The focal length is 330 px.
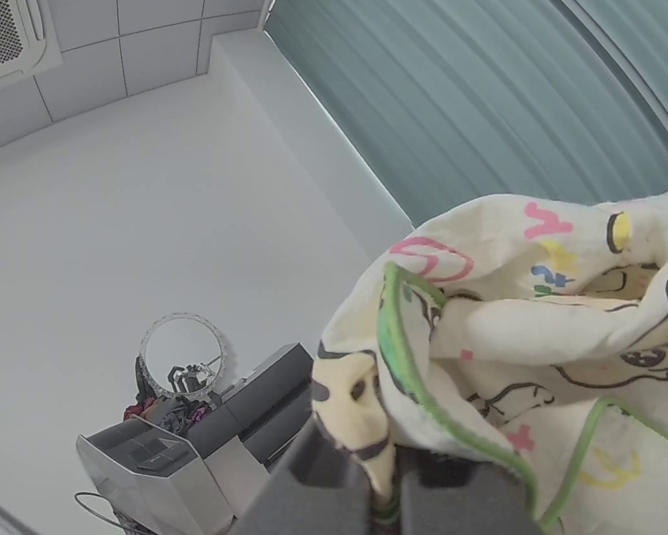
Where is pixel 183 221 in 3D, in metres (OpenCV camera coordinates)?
(-0.988, -0.268, 2.075)

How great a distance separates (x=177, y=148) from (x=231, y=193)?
1.754ft

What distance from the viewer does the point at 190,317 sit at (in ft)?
6.340

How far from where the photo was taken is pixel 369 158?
86.87 inches

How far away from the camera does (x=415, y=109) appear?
1.702 meters

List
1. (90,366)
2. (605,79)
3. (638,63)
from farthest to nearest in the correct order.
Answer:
1. (90,366)
2. (605,79)
3. (638,63)

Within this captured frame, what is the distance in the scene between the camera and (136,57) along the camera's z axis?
1.827m

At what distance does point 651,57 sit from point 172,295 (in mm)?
2636

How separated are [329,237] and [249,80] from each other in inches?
50.06

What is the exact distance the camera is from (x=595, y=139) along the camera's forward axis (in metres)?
1.085

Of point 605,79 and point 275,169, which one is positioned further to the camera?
point 275,169

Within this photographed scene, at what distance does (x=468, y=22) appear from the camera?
1.172 metres

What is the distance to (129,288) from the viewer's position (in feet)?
6.103

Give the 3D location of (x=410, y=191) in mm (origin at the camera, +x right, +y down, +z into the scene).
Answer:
(504, -493, 2113)

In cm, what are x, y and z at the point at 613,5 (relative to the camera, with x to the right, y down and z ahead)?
(104.0, -91.5, 69.8)

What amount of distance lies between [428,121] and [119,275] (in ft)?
6.711

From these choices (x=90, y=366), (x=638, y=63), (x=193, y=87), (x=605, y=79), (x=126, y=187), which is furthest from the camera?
(x=193, y=87)

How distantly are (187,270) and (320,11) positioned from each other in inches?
74.01

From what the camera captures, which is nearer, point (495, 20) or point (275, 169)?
point (495, 20)

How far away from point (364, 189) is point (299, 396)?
1337 millimetres

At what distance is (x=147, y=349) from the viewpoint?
179.4 cm

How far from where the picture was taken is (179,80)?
231.5 centimetres
